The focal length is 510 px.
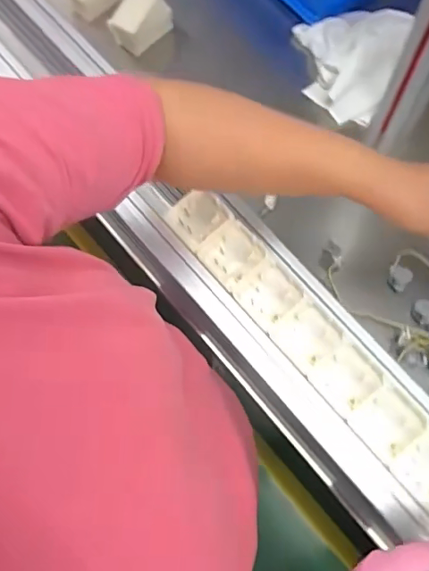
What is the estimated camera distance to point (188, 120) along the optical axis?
0.390 metres

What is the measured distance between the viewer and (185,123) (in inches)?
15.38

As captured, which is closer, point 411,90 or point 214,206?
point 214,206

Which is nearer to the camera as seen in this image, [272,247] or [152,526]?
[152,526]

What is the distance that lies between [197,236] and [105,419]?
0.261 meters

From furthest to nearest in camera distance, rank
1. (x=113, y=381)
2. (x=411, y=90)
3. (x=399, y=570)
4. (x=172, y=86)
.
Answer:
1. (x=411, y=90)
2. (x=172, y=86)
3. (x=399, y=570)
4. (x=113, y=381)

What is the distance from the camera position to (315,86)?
0.697 m

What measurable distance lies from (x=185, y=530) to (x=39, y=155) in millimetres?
233

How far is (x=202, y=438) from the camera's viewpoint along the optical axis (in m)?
0.359

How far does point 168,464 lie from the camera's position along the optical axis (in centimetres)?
31.2

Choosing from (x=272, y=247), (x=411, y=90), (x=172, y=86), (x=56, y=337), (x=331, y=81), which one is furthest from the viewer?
(x=331, y=81)

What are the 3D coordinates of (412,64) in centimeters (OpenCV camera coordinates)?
(21.7, -24.2, 56.7)

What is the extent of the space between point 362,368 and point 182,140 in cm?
24.7

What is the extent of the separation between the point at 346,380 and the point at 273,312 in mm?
91

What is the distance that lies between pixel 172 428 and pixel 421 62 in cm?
48.1

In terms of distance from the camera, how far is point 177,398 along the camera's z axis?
1.117 feet

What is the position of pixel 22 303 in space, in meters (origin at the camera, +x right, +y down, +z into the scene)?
(-0.092, 0.009, 0.246)

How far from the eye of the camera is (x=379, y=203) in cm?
39.6

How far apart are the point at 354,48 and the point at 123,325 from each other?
1.797 ft

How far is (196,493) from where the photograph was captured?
1.077 feet

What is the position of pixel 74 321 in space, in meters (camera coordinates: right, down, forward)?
(-0.074, 0.019, 0.272)

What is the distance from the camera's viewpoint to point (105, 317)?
291 mm

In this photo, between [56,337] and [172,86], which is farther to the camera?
[172,86]
